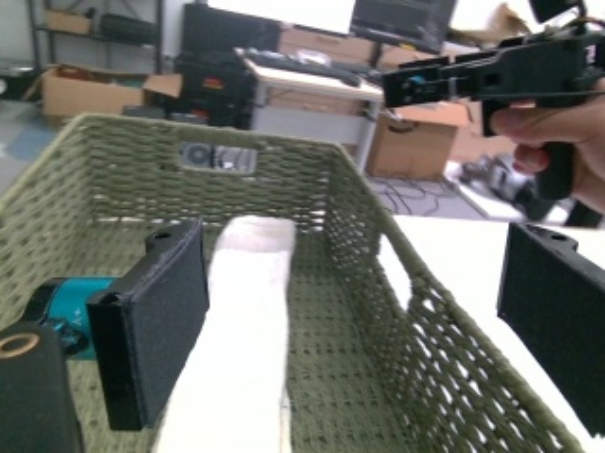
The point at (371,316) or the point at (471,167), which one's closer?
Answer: Of the point at (371,316) and the point at (471,167), the one nearer the lens is the point at (371,316).
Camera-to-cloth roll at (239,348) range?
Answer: In this image, the depth of the cloth roll at (239,348) is roughly 31.1 cm.
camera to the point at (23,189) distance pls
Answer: From the viewpoint of this photo, the point at (23,189) is 26.5 cm away.
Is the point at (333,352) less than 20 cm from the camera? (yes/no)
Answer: no
